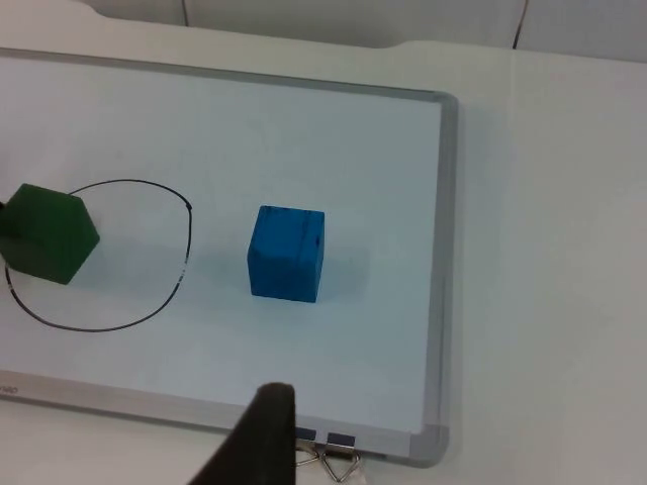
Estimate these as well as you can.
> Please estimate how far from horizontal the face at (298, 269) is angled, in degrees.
90 deg.
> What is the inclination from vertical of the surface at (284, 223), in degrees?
89 deg.
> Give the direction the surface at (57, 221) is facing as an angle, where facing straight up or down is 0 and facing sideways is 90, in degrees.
2 deg.
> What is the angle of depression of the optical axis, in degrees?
48 deg.
